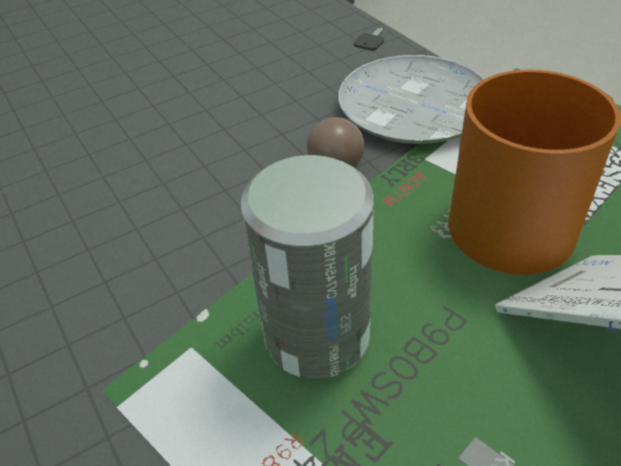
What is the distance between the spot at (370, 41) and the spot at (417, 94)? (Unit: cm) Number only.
11.4
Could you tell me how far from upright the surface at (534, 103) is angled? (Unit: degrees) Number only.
0
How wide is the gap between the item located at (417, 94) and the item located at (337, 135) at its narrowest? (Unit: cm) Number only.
2.1
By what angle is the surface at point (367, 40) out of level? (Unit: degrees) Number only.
0
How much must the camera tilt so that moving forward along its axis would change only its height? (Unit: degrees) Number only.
45
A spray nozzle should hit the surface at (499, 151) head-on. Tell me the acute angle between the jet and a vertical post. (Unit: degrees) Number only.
90
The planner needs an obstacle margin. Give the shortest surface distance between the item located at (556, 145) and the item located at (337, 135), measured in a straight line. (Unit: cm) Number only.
7.9
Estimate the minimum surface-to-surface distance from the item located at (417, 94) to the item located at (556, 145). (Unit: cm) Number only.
5.4
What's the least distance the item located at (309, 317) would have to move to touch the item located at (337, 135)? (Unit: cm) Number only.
11.2
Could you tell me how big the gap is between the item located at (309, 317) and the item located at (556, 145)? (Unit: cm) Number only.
9.1
